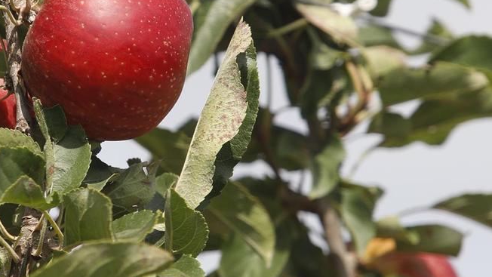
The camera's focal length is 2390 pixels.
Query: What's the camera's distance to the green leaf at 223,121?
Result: 834 millimeters.
